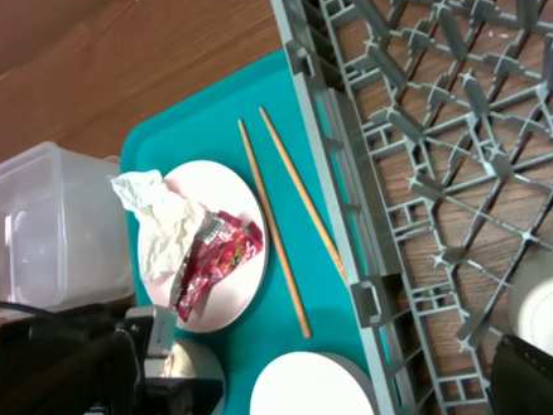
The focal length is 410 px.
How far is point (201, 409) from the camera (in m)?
0.373
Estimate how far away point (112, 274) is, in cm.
49.2
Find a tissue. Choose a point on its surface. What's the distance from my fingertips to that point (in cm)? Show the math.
Where the fingertips would meet: at (311, 356), depth ≈ 9.5 cm
Tissue: at (168, 213), depth ≈ 46.5 cm
Forward = object depth - fingertip depth = 46.5 - 9.5 = 37.0 cm
Right of the fingertips ≈ -16.3 cm
Down from the fingertips ≈ -2.6 cm
Straight-line distance = √(forward² + right² + down²) = √(37.0² + (-16.3)² + (-2.6)²) = 40.5 cm
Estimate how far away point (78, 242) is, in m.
0.453
